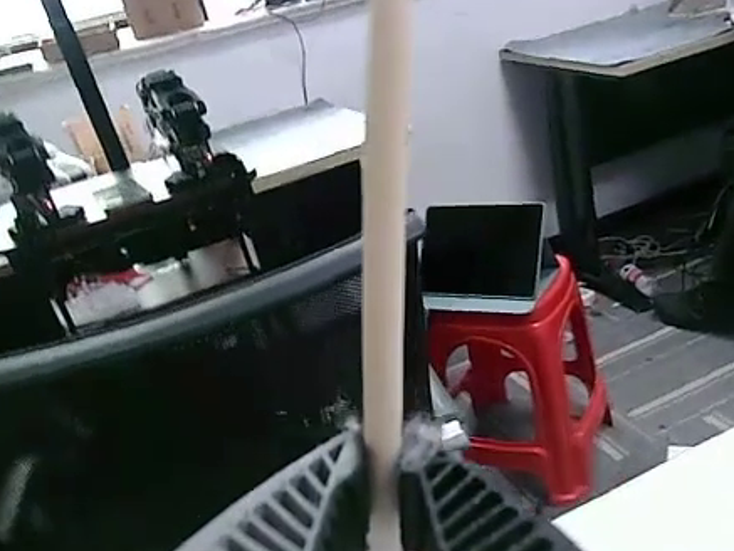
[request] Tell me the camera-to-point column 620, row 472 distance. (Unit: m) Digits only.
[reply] 1.45
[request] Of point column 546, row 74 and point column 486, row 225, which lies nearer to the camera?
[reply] point column 486, row 225
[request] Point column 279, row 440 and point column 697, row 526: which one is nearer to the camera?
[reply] point column 697, row 526
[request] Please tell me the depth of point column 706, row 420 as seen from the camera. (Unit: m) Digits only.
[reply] 1.53
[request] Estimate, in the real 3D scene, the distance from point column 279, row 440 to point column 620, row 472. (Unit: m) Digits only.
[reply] 1.02
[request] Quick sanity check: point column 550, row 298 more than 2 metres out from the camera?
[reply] no
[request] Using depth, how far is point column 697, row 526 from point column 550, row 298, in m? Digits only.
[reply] 0.91
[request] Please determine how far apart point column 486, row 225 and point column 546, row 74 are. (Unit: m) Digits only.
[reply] 0.91
